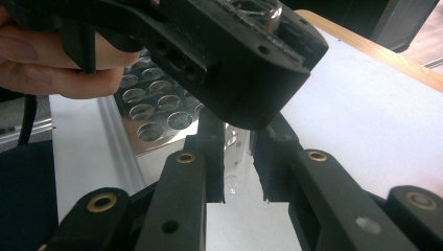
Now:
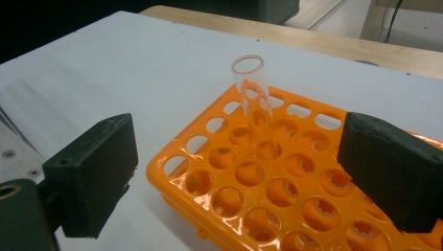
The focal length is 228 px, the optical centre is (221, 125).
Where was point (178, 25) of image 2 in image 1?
[344, 45]
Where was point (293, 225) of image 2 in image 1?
out of view
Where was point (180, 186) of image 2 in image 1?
out of view
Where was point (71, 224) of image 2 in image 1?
on the gripper
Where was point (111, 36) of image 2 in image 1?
hidden
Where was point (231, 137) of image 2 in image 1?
out of view
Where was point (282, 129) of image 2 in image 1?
out of view
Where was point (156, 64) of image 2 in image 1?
[331, 83]
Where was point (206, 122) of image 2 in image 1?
out of view
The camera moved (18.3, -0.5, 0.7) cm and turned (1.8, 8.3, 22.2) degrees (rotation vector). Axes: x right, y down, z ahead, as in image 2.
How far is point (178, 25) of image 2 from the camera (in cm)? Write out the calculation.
Match in image 1: (344, 45)
Lens distortion: small
Corrected for the turn = (344, 45) rotated by (-1.8, -8.3, -22.2) degrees = (269, 25)
Parallax in x = 269 - 178 = 91 px
Pixels from centre = 269 - 221 = 48 px
Depth = (focal length * move right - pixels from centre * move ahead) / parallax = (228 * 18.3 - 48 * 0.7) / 91 = (4172.4 - 33.6) / 91 = 4138.8 / 91 = 45.5 cm
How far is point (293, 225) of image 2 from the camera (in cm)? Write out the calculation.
Match in image 1: out of view, so can't triangulate
Depth ~ 11.8 cm
